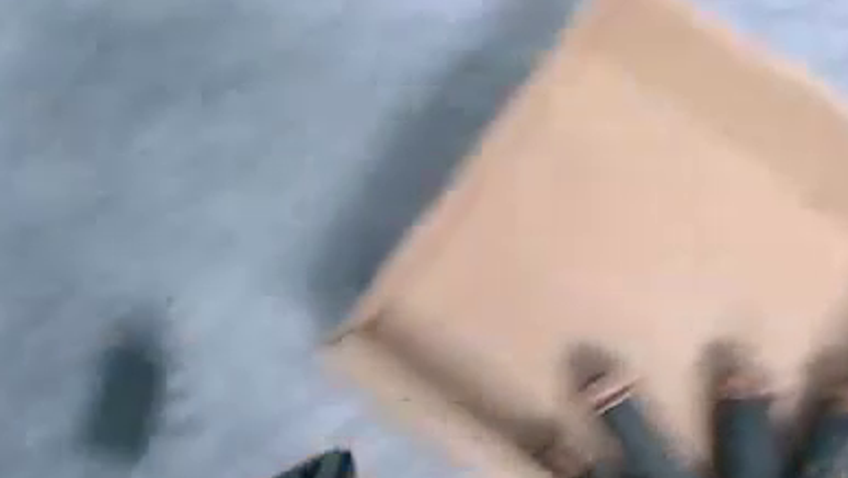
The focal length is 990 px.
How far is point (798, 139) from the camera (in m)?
0.31
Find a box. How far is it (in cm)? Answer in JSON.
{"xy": [675, 209], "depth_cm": 32.6}
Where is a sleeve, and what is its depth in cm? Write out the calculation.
Pixel: (123, 391)
Edge pixels: (109, 456), (151, 318)
Apparent size = sqrt((151 - 109)^2 + (456 - 318)^2) = 144 px
Physical size: about 4.3 cm
Depth = focal length * physical size / apparent size = 990 * 4.3 / 144 = 29.6 cm
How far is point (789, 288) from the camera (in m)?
0.32
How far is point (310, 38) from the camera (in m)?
0.33
